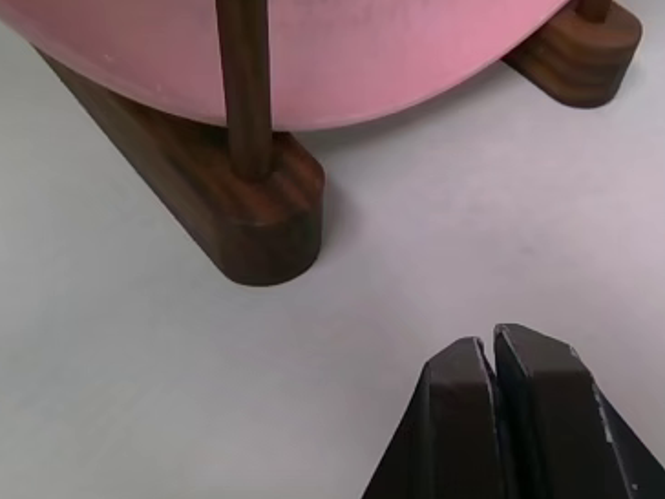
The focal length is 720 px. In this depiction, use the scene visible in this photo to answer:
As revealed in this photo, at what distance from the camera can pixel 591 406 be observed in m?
0.068

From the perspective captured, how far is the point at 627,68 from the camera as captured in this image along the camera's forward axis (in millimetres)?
188

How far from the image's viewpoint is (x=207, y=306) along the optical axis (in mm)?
148

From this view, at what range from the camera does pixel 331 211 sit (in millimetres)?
164

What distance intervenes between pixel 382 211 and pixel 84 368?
70mm

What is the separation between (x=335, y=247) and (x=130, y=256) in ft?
0.139

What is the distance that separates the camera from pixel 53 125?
0.585 feet

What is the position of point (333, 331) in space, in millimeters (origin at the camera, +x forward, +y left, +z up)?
(145, 0, -17)

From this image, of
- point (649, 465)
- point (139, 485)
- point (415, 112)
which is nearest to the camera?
point (649, 465)

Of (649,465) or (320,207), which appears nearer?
(649,465)

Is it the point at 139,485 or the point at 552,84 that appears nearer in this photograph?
the point at 139,485

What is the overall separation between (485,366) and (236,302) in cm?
7.6

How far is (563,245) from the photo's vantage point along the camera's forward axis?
0.524 ft

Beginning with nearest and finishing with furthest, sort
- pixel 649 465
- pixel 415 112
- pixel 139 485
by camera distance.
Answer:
pixel 649 465 < pixel 139 485 < pixel 415 112

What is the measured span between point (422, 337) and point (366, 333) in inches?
0.45

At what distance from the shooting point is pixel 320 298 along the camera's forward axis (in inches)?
5.89

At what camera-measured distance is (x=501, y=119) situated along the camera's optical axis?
0.601 feet

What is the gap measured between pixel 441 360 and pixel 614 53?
0.427 ft

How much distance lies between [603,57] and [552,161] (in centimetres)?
3.1

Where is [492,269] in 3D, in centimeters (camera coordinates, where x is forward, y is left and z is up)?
(15.5, -3.5, -0.4)

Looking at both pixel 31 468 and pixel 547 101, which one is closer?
pixel 31 468

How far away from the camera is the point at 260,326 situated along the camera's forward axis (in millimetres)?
145

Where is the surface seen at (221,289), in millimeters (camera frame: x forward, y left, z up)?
(151, 22, -8)
